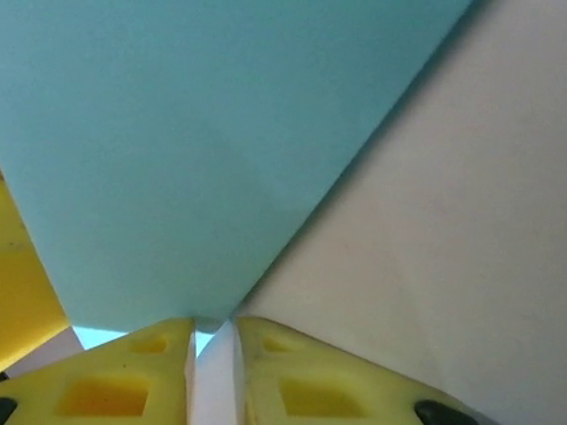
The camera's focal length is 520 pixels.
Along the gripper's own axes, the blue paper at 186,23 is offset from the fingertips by 0 in to the left, 2 in up and 0 in back.
